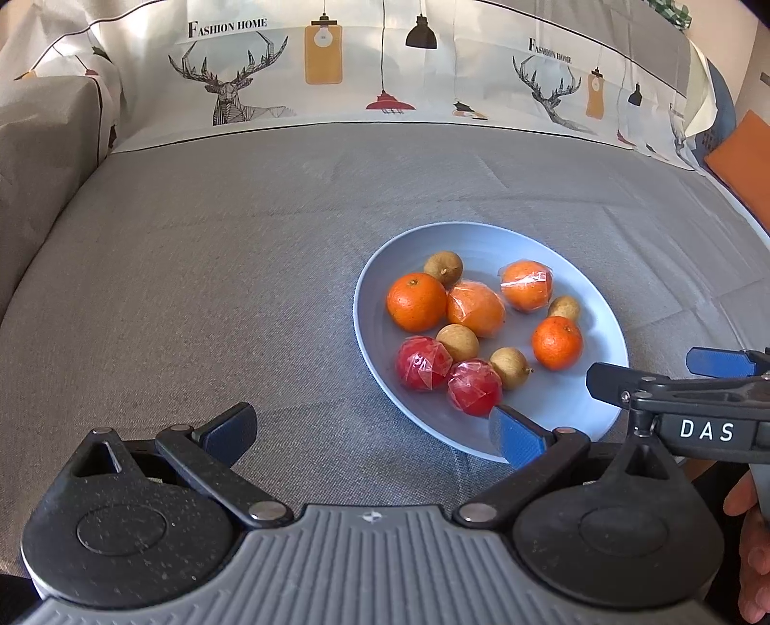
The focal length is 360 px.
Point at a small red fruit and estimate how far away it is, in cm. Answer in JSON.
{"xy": [423, 361], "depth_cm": 19.1}
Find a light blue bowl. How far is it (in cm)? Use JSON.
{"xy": [554, 400], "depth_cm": 21.0}
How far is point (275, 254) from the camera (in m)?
0.276
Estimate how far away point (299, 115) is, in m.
0.455
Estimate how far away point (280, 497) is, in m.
0.162
